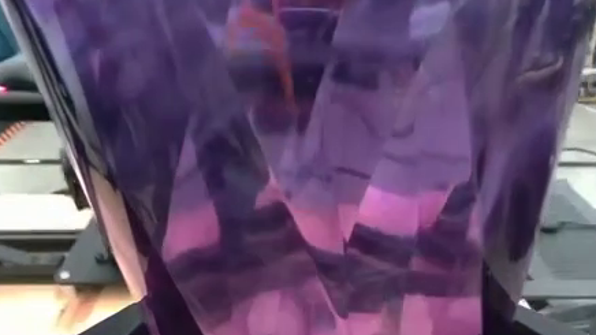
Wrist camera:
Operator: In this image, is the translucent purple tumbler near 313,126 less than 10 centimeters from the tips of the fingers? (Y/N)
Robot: Y.
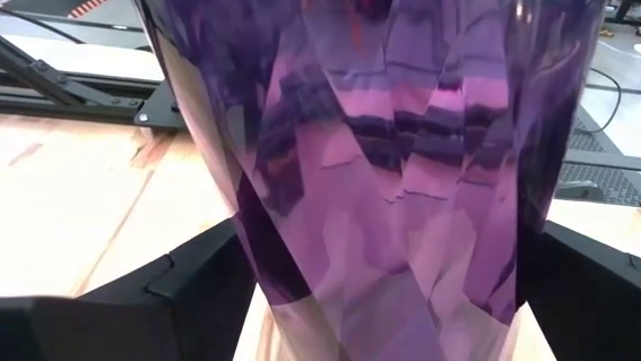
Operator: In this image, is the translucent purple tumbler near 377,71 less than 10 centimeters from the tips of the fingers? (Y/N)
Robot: Y.
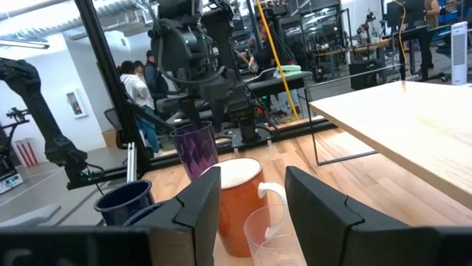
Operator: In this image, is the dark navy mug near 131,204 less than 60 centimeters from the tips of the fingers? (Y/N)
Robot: Y.
